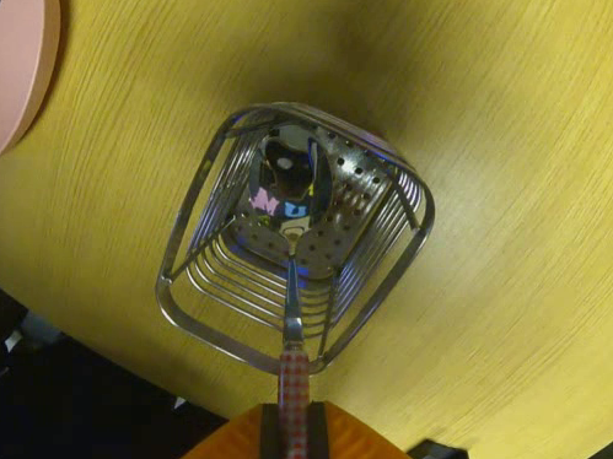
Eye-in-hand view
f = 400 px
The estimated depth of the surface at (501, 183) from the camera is 21.1 centimetres.
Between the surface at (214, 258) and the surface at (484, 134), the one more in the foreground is the surface at (484, 134).
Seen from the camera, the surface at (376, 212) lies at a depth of 22.3 centimetres.
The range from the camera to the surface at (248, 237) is 23.8 centimetres.
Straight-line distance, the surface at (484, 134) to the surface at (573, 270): 11.9 centimetres.
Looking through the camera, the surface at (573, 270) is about 22.1 centimetres away.
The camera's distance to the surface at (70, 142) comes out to 23.8 centimetres.
